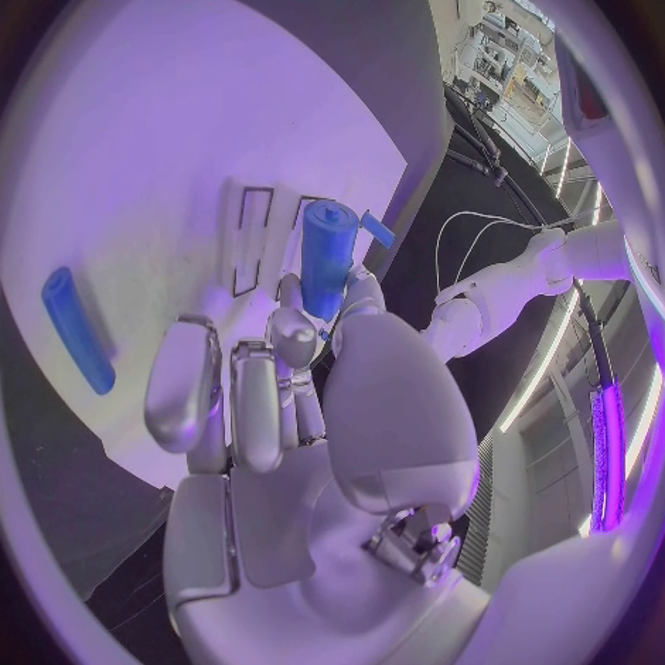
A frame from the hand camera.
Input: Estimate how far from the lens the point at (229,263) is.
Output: 10.5 cm
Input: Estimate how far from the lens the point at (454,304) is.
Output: 30.2 cm
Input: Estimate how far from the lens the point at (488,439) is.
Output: 139.0 cm
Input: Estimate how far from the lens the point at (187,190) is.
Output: 6.0 cm
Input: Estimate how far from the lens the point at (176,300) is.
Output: 8.4 cm
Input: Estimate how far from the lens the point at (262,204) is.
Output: 9.0 cm
